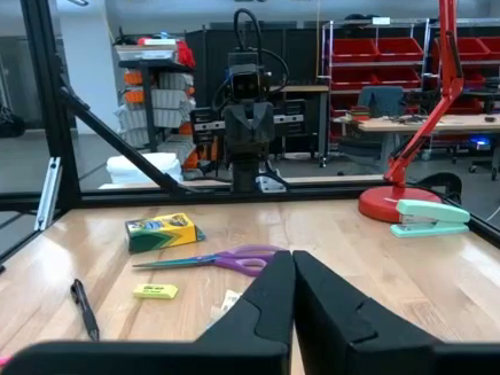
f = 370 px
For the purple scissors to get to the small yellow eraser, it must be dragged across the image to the left.
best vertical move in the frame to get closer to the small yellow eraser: down
